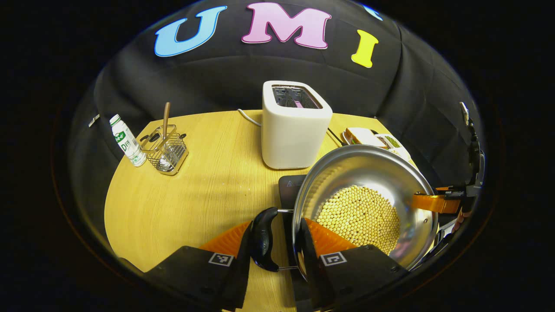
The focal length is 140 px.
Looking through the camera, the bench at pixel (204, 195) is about 0.253 metres away.
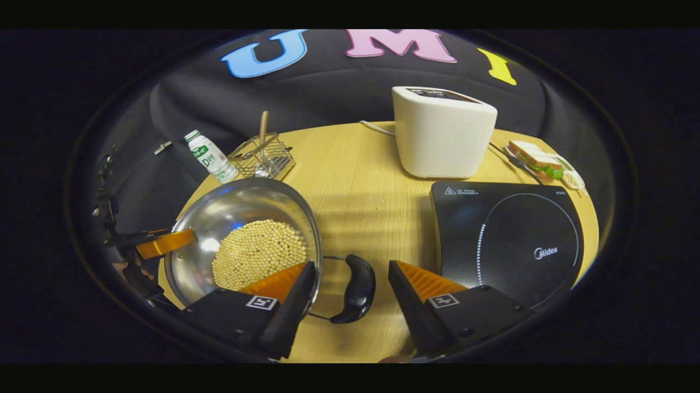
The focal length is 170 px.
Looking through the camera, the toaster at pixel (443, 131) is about 0.155 metres away.
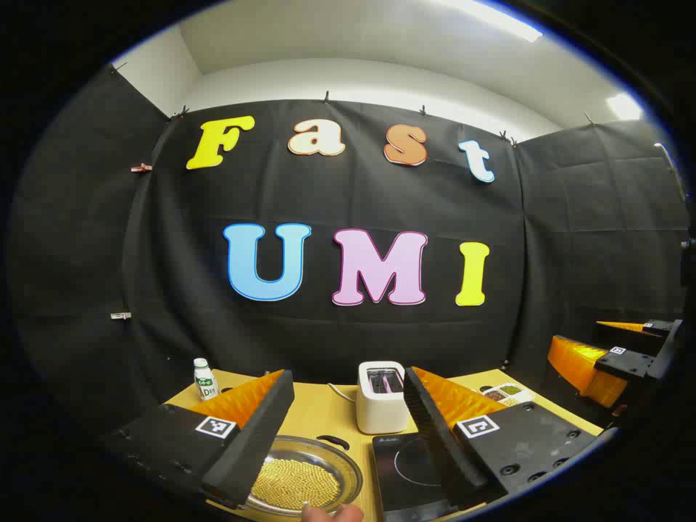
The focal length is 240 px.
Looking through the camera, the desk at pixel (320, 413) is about 0.530 metres away.
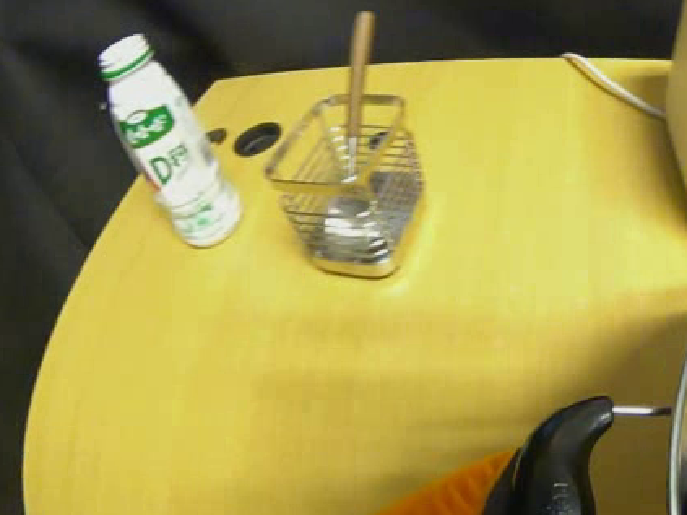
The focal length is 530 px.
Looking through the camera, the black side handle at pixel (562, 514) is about 0.099 metres away.
